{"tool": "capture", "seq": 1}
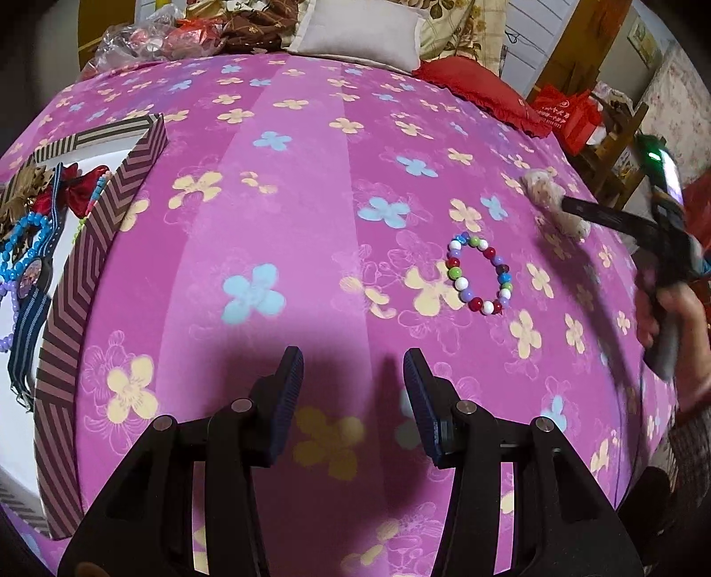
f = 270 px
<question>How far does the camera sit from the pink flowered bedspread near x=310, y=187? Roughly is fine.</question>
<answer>The pink flowered bedspread near x=310, y=187 sits about 202mm away.</answer>
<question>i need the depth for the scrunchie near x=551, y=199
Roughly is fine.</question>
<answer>Approximately 284mm.</answer>
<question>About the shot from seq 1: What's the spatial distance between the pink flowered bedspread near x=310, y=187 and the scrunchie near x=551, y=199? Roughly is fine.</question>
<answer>My estimate is 317mm.</answer>
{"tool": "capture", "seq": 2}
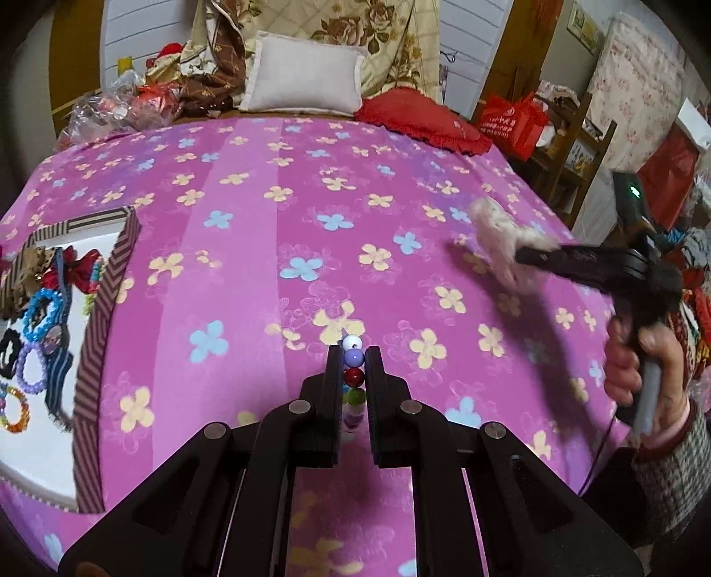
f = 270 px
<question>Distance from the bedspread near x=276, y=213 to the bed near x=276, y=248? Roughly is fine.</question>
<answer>It comes to 66mm.</answer>
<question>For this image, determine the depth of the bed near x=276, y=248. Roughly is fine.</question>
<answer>289mm, roughly.</answer>
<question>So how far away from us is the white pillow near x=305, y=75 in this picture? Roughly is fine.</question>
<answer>About 683mm.</answer>
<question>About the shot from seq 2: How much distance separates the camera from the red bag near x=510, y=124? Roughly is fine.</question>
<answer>919mm from the camera.</answer>
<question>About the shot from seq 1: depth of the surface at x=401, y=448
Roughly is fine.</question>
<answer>That's 123mm.</answer>
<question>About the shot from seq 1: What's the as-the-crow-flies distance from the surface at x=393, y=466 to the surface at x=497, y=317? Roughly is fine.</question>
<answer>Just about 128mm.</answer>
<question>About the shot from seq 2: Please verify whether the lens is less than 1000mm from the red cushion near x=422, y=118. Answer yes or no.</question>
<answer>yes</answer>
